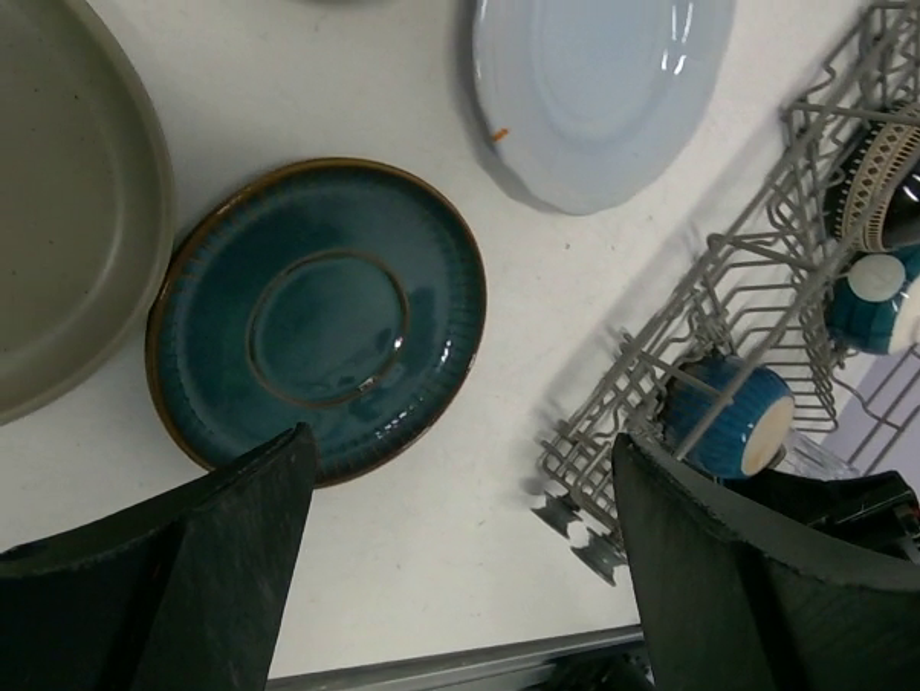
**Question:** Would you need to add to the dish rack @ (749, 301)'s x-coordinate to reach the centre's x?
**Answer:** No.

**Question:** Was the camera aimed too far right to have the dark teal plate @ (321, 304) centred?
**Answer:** Yes.

